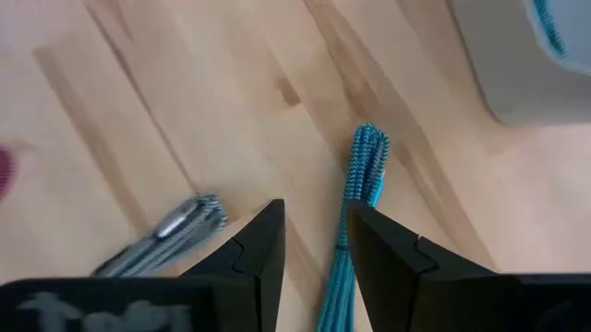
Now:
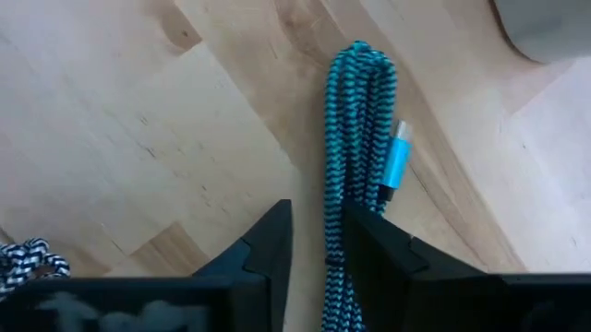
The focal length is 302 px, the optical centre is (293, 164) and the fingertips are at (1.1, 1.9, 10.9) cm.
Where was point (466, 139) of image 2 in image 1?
[455, 170]
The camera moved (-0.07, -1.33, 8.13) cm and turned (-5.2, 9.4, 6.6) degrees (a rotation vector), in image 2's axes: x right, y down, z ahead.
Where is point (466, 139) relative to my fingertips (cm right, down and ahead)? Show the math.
Match in image 1: (455, 170)
Lens distortion: small
With the camera's turn undone = (455, 170) rotated by (5.2, -9.4, -6.6) degrees = (395, 128)
Parallax in x = 395 - 466 = -71 px
Pixels from centre = 395 - 293 = 102 px
Depth = (focal length * move right - pixels from centre * move ahead) / parallax = (302 * (-0.07) - 102 * 8.13) / (-71) = (-21.14 - 829.26) / (-71) = -850.4 / (-71) = 12.0 cm
Right of the camera = (x - centre x) * depth / focal length = (466 - 293) * 12.0 / 302 = 6.9 cm
Down from the camera = (y - centre y) * depth / focal length = (139 - 164) * 12.0 / 302 = -1.0 cm
Offset = (right, down, depth) - fingertips = (6.9, -1.0, 12.0) - (1.1, 1.9, 10.9) = (5.8, -2.9, 1.1) cm
Between the fingers? no
